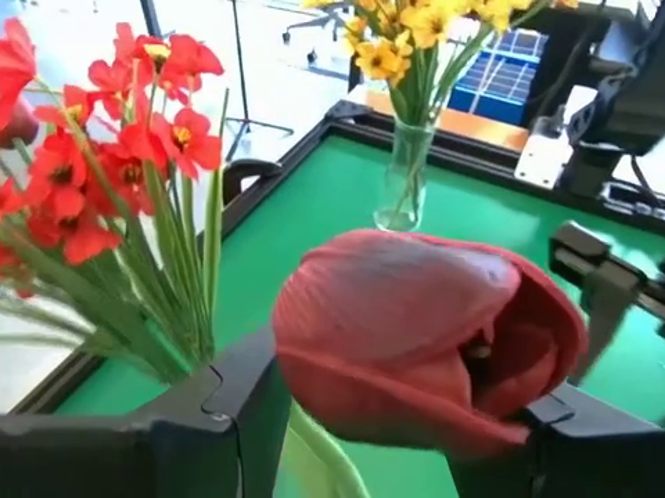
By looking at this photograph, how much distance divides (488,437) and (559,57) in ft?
3.068

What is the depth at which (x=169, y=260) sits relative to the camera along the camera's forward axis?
22.1 cm

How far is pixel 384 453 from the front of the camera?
14.32 inches

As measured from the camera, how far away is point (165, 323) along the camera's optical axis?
0.775 ft

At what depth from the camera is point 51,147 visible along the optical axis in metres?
0.183

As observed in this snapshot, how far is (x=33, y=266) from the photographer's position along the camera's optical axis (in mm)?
191

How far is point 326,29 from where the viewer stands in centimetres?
312.2

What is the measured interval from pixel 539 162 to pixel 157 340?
0.574m

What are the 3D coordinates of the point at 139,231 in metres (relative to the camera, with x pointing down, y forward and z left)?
(-0.008, 0.208, 0.091)

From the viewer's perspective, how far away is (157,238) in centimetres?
21.3

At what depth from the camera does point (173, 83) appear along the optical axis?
213 millimetres

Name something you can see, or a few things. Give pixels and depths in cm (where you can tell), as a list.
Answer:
- pale green stem (319, 464)
- single dark red bud (424, 339): 6.4 cm

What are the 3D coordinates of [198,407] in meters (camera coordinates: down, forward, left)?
(0.022, 0.060, 0.018)

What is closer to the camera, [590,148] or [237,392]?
[237,392]

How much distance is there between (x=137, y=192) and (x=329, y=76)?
2713 mm

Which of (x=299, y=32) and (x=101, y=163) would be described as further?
(x=299, y=32)

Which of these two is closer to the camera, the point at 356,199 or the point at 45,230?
the point at 45,230

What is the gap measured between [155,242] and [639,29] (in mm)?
912
